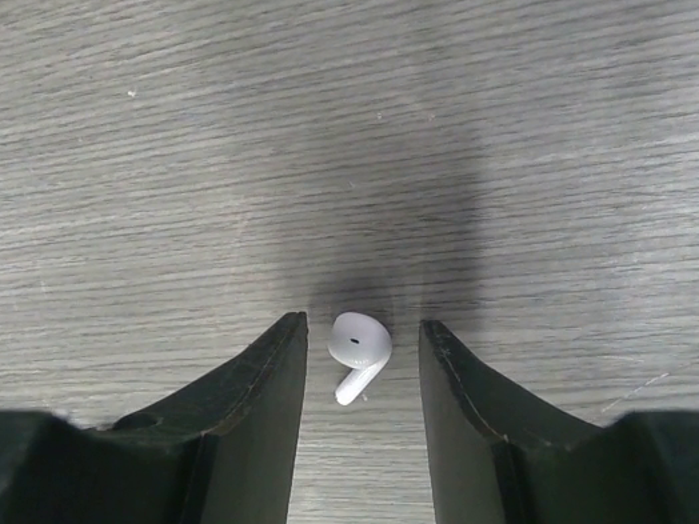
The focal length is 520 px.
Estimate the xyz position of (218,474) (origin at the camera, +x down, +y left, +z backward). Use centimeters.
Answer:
(2.7, 1.6, -6.5)

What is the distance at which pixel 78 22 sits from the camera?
145 millimetres

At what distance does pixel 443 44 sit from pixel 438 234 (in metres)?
0.05

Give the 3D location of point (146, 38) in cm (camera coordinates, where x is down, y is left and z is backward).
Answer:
(-6.0, 5.4, -14.2)

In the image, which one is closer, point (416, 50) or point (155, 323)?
point (416, 50)

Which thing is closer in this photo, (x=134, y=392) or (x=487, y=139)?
(x=487, y=139)

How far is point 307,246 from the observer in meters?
0.15

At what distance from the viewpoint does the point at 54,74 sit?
15.1 cm

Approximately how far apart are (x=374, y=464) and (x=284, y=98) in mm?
116

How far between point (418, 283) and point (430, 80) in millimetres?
54

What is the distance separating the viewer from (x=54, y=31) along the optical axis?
0.484 feet

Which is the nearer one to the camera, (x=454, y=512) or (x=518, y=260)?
(x=454, y=512)

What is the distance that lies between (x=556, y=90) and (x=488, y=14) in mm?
24

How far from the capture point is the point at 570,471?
4.3 cm

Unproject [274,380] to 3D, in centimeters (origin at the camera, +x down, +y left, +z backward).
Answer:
(2.3, 1.4, -10.0)

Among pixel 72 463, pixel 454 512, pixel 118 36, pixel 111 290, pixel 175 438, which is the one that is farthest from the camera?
pixel 111 290

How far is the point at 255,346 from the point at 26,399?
0.13 meters

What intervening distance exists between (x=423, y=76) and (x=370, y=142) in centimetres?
2.1

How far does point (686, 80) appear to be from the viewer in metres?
0.12

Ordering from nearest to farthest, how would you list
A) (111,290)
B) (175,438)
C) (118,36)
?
1. (175,438)
2. (118,36)
3. (111,290)

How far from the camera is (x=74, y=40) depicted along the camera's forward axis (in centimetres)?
14.7

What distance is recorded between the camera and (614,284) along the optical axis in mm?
134

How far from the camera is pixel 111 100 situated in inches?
5.90
